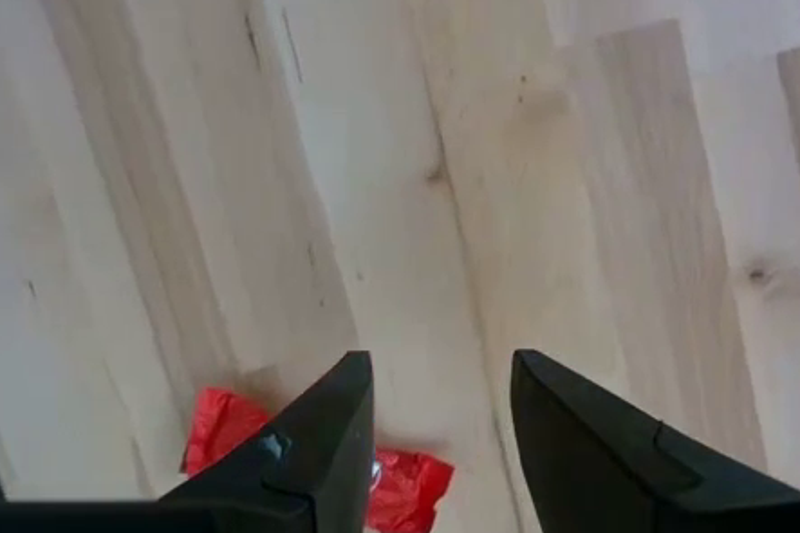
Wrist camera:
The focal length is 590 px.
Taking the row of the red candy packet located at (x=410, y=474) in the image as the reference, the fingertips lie above it.
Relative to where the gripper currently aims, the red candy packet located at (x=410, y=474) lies 8 mm left and 76 mm down.
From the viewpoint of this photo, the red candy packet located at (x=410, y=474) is 201 mm away.
